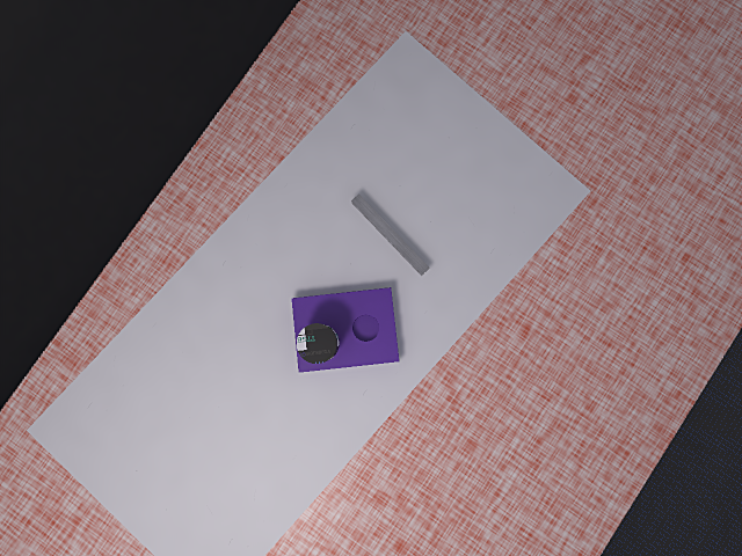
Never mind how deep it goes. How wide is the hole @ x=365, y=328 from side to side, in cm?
3.1
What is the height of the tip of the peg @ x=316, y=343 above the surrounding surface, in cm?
5.4
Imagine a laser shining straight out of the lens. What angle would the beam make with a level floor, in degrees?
84
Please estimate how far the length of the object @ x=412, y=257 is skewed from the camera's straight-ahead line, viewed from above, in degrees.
42
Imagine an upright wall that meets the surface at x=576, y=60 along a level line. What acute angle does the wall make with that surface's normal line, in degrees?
0
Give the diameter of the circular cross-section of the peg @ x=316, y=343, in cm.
4.4
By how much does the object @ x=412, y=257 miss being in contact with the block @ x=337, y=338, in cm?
3.8
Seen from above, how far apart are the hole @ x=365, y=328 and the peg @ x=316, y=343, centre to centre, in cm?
5.6
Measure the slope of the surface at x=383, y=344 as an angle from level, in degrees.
0
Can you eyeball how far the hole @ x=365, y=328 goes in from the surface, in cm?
1.1
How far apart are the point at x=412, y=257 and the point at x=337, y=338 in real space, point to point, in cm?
13.2
